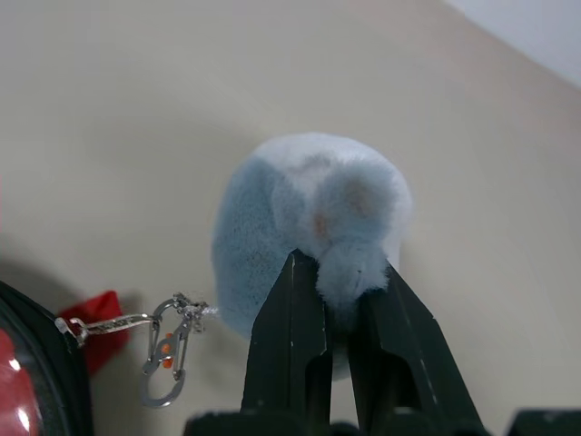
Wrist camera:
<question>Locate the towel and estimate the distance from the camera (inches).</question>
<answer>No towel visible.</answer>
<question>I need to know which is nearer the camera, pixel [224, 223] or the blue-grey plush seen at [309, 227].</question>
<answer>The blue-grey plush seen at [309, 227].</answer>
